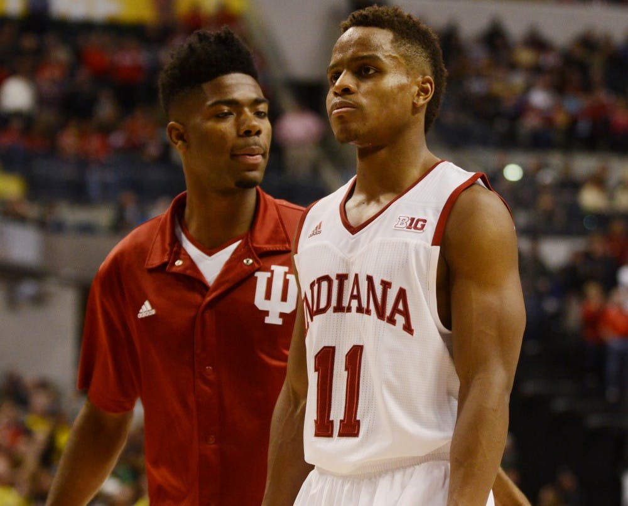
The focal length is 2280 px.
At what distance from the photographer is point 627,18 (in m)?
48.2

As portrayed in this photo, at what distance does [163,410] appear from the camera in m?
8.37

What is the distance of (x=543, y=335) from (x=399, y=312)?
22503 mm

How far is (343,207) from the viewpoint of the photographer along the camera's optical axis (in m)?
6.77

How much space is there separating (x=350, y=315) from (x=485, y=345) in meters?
0.63

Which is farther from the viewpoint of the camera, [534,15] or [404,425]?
[534,15]

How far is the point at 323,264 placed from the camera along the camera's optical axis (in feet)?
21.5

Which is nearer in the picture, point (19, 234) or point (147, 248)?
point (147, 248)

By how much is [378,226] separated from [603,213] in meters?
28.1

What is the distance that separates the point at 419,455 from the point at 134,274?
272 centimetres

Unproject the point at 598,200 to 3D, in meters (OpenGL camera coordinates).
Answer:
(4.45, 0.81, -35.62)

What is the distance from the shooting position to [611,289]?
30328 millimetres

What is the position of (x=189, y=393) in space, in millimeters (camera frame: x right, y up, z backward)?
(-451, -509, -8250)

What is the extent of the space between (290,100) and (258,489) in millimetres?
35373

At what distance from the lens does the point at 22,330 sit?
1131 inches

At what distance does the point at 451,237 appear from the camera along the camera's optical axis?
595 cm

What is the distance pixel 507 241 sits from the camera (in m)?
5.85

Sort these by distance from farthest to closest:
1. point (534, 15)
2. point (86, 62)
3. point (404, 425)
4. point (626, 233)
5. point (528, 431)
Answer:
point (534, 15) > point (86, 62) > point (626, 233) > point (528, 431) > point (404, 425)

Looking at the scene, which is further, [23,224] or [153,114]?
[153,114]

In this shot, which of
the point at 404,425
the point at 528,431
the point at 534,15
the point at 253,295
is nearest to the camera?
the point at 404,425

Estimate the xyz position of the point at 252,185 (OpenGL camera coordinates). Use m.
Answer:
(-0.22, 0.24, -8.28)

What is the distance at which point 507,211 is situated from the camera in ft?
19.7

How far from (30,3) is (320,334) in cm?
3633
